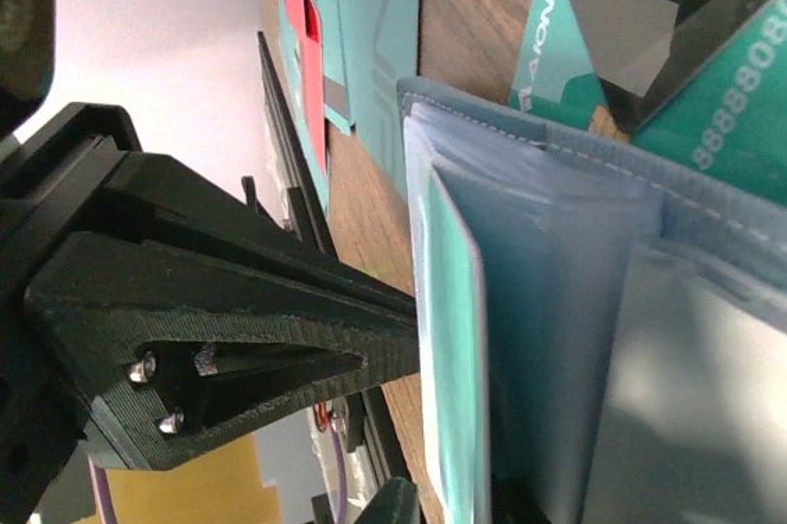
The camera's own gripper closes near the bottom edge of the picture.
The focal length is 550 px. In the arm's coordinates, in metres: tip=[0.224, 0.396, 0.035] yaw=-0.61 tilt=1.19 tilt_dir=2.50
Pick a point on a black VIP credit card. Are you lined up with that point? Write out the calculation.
Black VIP credit card: pixel (651, 31)
Going straight down, the gripper lands at: (529, 487)
Gap right in the image: about 0.013 m
Gap up in the image: about 0.075 m
Image right, in the arm's axes = (cos(yaw), sin(yaw)) = (cos(-0.61), sin(-0.61)) = (0.820, -0.573)
Image up, in the arm's axes = (-sin(yaw), cos(yaw)) = (0.573, 0.820)
Move = gap right * image right + gap up * image up = 0.013 * (0.820, -0.573) + 0.075 * (0.573, 0.820) = (0.054, 0.054) m
Goal = tip + move = (0.224, 0.396) + (0.054, 0.054) = (0.278, 0.450) m
Length of the move = sqrt(0.054^2 + 0.054^2) = 0.076 m
Lined up (within 0.02 m)? 0.076 >= 0.02, so no
